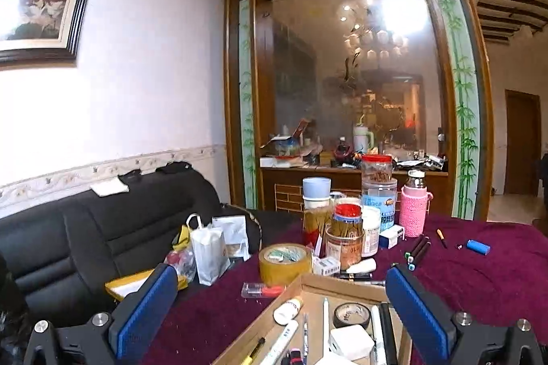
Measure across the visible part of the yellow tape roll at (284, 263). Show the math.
Real span ≈ 10.2 cm
Opposite edges: (259, 266), (311, 264)
Span in pixels = √((311 − 259)² + (266 − 264)²) = 52 px
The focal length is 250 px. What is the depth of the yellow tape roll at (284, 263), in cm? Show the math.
Distance = focal length × real span / span in pixels = 250 × 10.2 / 52 = 49.0 cm
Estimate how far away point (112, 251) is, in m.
0.897
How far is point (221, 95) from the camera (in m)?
1.951
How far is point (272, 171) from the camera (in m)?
1.640
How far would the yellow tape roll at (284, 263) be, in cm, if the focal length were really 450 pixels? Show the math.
Distance = focal length × real span / span in pixels = 450 × 10.2 / 52 = 88.3 cm
